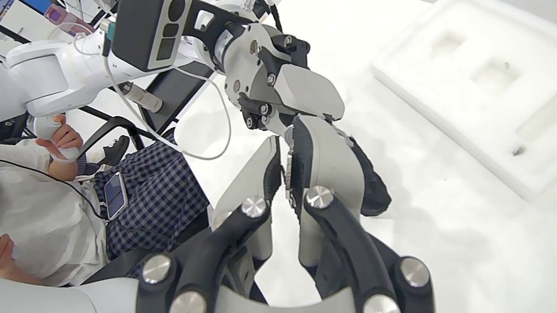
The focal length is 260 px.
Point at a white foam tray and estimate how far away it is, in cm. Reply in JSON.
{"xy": [524, 93], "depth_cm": 32.6}
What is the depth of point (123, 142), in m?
1.586
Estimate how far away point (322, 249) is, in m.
0.084
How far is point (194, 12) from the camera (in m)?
0.230
